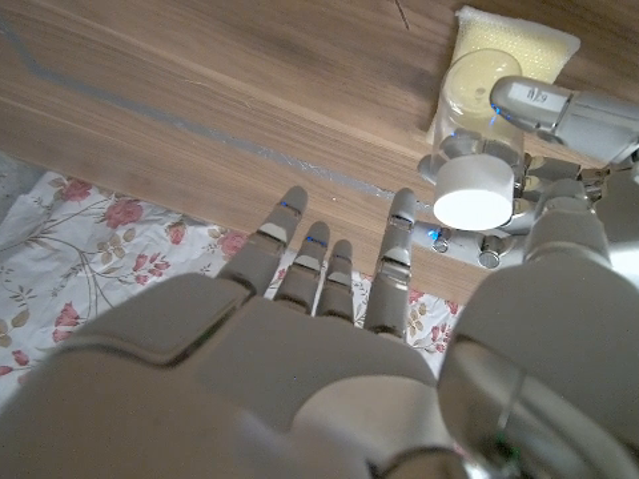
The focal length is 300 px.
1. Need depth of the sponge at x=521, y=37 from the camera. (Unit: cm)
around 18.3 cm
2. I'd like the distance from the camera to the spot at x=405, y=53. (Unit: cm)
around 23.4 cm
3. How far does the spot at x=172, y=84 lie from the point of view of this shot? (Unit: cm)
around 34.3 cm
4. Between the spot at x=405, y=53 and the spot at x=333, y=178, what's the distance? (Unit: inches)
around 6.9 in
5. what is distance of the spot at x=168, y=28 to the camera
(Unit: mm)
around 290 mm
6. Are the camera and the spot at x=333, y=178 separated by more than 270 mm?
yep
